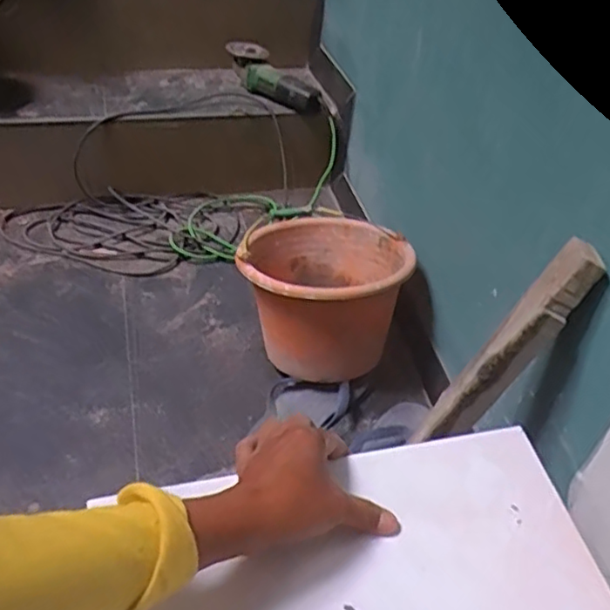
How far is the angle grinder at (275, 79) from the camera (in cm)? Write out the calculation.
Opposite edges: (227, 42), (317, 112)
True size ≈ 25.7 cm
Size in the image = √((317 − 227)² + (112 − 42)²) = 114 px
Focal length ≈ 640 px
Distance = focal length × true size ÷ size in the image = 640 × 25.7 ÷ 114 = 144.3 cm
